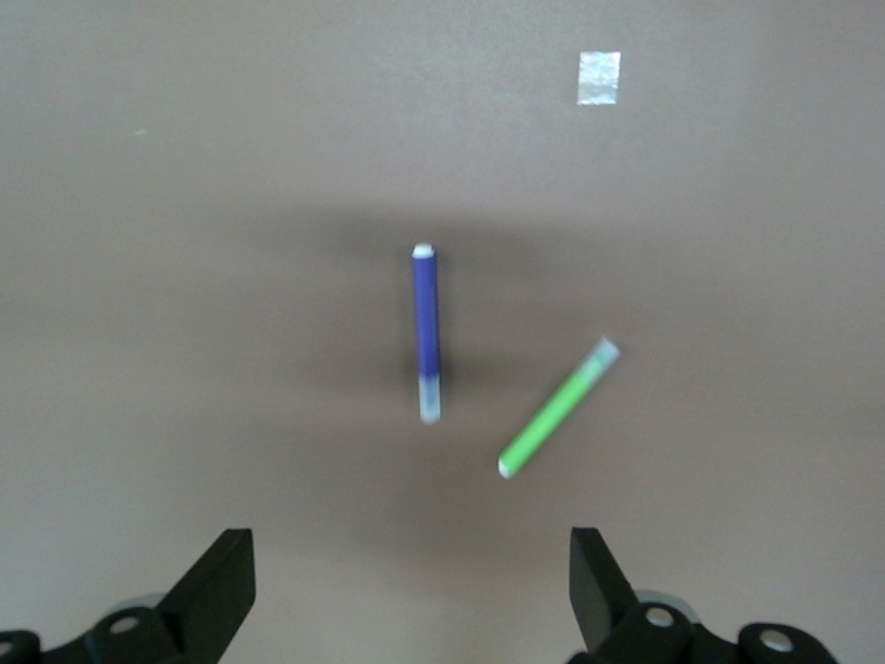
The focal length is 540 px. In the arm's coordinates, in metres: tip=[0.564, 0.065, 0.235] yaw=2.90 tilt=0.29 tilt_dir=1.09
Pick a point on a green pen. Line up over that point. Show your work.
Green pen: pixel (595, 365)
Going straight down, the gripper lands at: (453, 304)
Error right in the image ≈ 0.102 m
Error up in the image ≈ -0.045 m
Image right, in the arm's axes = (cos(yaw), sin(yaw)) = (cos(2.90), sin(2.90)) = (-0.971, 0.239)
Image up, in the arm's axes = (-sin(yaw), cos(yaw)) = (-0.239, -0.971)
Move = error right · image right + error up · image up = 0.102 · (-0.971, 0.239) + (-0.045) · (-0.239, -0.971) = (-0.088, 0.068) m
Goal = tip + move = (0.564, 0.065) + (-0.088, 0.068) = (0.476, 0.133) m
Length of the move = √((-0.088)² + 0.068²) = 0.111 m
Lined up before moving (within 0.02 m)? 0.111 ≥ 0.02, so no
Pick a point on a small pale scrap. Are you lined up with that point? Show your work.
Small pale scrap: pixel (600, 68)
Going straight down, the gripper lands at: (453, 304)
Error right in the image ≈ 0.093 m
Error up in the image ≈ 0.150 m
Image right, in the arm's axes = (cos(yaw), sin(yaw)) = (cos(2.90), sin(2.90)) = (-0.971, 0.239)
Image up, in the arm's axes = (-sin(yaw), cos(yaw)) = (-0.239, -0.971)
Move = error right · image right + error up · image up = 0.093 · (-0.971, 0.239) + 0.150 · (-0.239, -0.971) = (-0.126, -0.123) m
Goal = tip + move = (0.564, 0.065) + (-0.126, -0.123) = (0.438, -0.058) m
Length of the move = √((-0.126)² + (-0.123)²) = 0.176 m
Lined up (within 0.02 m)? 0.176 ≥ 0.02, so no
